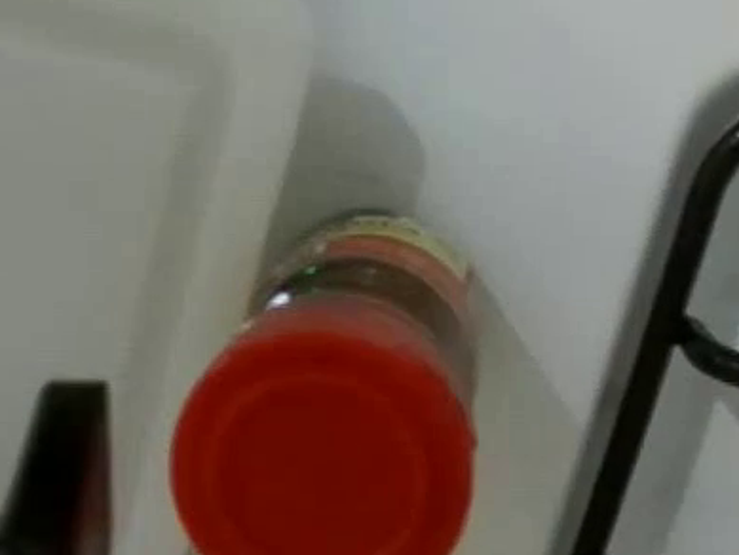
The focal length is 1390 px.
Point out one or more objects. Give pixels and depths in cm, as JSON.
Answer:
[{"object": "stovetop", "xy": [491, 57], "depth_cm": 30.1}, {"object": "upright orange bottle", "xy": [327, 428], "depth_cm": 20.3}]

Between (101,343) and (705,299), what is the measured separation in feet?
0.439

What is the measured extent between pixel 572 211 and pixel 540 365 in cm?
3.5

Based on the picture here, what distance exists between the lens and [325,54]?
0.302m

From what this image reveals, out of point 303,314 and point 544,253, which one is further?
point 544,253

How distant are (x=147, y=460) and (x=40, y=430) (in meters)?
0.148

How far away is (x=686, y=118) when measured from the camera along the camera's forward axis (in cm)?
30.0

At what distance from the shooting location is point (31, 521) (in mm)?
123

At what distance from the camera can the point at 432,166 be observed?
306 mm

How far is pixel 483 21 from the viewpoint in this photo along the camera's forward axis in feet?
0.981

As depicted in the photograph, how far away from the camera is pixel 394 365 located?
201 millimetres

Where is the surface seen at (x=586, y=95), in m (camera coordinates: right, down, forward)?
(0.045, -0.038, 0.301)

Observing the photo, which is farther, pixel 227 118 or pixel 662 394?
pixel 662 394

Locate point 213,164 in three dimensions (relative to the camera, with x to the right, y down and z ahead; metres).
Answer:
(-0.031, -0.022, 0.271)

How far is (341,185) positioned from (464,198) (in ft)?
0.088

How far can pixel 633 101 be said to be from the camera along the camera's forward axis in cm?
30.0

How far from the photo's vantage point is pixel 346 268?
0.253m
